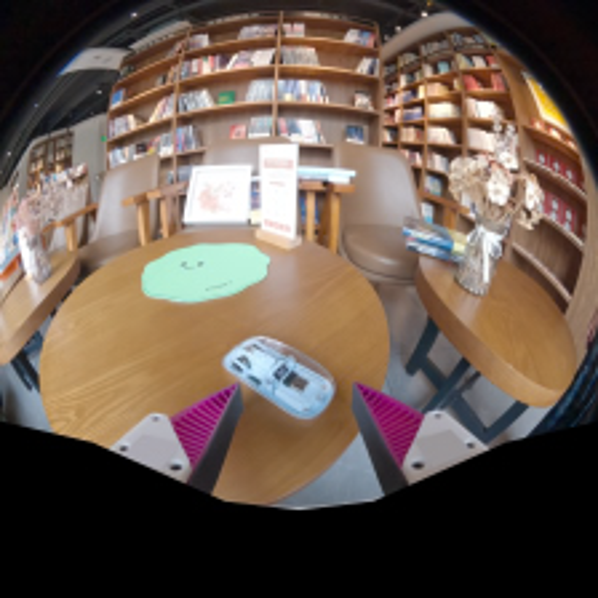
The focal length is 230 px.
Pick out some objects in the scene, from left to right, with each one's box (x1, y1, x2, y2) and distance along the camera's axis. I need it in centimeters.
1. brown leather chair: [56, 155, 160, 275], 95.3 cm
2. green mouse pad: [141, 243, 270, 302], 39.4 cm
3. white framed picture: [184, 166, 251, 224], 93.7 cm
4. book: [230, 123, 248, 139], 167.7 cm
5. white sign stand: [256, 144, 302, 248], 41.4 cm
6. brown leather chair: [334, 141, 422, 286], 101.6 cm
7. book: [344, 125, 366, 144], 163.1 cm
8. book: [406, 238, 462, 264], 51.4 cm
9. book: [419, 203, 435, 224], 264.6 cm
10. book: [424, 174, 443, 198], 240.4 cm
11. glass vase: [457, 214, 510, 296], 32.3 cm

